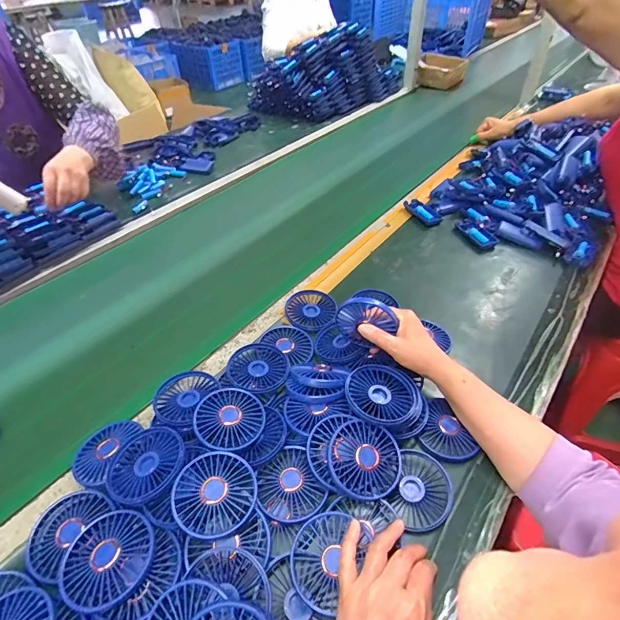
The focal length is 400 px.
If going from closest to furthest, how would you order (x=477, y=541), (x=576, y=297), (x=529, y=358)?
(x=477, y=541) → (x=529, y=358) → (x=576, y=297)

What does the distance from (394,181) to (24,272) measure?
3.437ft

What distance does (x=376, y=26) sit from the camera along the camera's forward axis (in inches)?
71.37

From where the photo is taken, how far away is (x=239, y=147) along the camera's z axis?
1.153 meters

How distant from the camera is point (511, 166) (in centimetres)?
87.6

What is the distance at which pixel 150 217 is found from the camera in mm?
898

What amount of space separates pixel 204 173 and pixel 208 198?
0.063 m

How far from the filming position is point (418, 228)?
839mm

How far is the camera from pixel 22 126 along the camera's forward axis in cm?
91.2

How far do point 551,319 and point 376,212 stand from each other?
78.8 centimetres

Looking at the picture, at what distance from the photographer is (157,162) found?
3.439 ft

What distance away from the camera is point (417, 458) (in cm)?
49.7

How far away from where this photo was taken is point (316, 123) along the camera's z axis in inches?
50.38

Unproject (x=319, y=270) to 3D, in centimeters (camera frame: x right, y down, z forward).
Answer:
(1.9, -7.3, 73.9)

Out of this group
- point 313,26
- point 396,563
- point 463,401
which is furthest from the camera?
point 313,26

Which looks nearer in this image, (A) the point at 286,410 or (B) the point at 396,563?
(B) the point at 396,563

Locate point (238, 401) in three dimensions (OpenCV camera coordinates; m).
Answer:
(-0.093, 0.119, 0.517)

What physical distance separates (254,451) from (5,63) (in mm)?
981

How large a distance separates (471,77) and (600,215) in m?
1.791

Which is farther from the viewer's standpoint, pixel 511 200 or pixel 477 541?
pixel 511 200

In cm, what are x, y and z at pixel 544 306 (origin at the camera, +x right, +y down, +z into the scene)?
(40.3, -0.6, 68.4)

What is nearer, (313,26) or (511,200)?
(511,200)

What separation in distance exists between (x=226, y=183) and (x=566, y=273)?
32.10 inches
